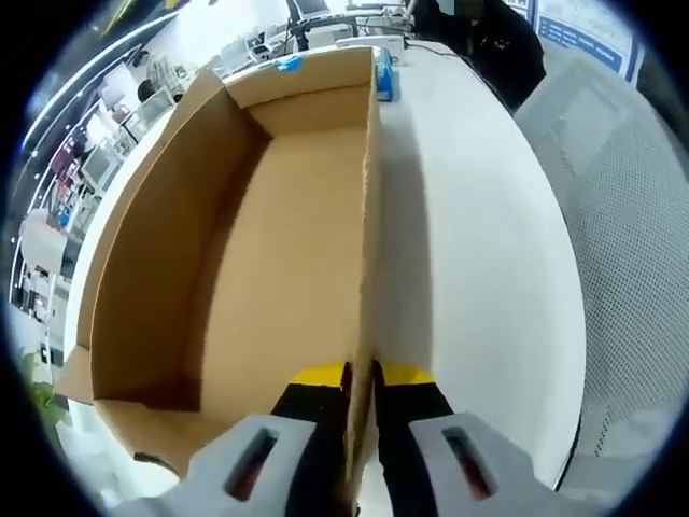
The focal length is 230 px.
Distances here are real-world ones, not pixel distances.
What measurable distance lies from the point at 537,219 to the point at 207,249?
28.2 cm

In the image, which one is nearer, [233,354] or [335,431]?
[335,431]

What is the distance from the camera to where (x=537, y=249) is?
13.2 cm

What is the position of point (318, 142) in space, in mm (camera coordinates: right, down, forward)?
(-40, -120, 203)

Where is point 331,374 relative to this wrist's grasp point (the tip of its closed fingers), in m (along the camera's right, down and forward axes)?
(-0.009, -0.002, -0.034)

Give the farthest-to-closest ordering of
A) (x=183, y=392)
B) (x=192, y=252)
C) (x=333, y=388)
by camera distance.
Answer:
(x=192, y=252)
(x=183, y=392)
(x=333, y=388)

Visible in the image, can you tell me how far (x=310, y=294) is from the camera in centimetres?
14.1

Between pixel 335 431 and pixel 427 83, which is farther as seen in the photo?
pixel 427 83

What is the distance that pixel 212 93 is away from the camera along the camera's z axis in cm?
14.3

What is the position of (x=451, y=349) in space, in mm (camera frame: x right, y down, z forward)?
(55, 51, 118)

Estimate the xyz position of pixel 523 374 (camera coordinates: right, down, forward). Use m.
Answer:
(0.105, 0.071, 0.102)

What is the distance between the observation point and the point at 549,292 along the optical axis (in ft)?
0.389

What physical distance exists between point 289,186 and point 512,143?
23.6cm

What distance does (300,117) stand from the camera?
0.654ft

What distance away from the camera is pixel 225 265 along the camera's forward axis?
158 mm

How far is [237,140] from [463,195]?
0.736 ft

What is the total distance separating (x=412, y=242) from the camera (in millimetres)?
148

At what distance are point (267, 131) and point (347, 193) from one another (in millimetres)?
140

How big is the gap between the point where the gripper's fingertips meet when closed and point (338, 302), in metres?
0.030

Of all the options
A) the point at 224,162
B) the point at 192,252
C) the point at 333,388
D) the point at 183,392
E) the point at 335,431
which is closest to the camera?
the point at 335,431

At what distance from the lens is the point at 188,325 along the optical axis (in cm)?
14.1

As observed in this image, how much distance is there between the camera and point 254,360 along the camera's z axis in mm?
124

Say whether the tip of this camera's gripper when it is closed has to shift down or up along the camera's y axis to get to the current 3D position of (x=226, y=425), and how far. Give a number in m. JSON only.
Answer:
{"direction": "down", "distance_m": 0.061}

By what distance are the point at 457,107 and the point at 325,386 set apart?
0.307 meters

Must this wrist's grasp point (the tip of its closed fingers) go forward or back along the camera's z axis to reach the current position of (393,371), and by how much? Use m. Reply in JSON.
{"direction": "back", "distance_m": 0.032}

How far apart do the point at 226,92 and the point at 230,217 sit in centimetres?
13.7

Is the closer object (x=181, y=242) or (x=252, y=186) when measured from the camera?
(x=181, y=242)
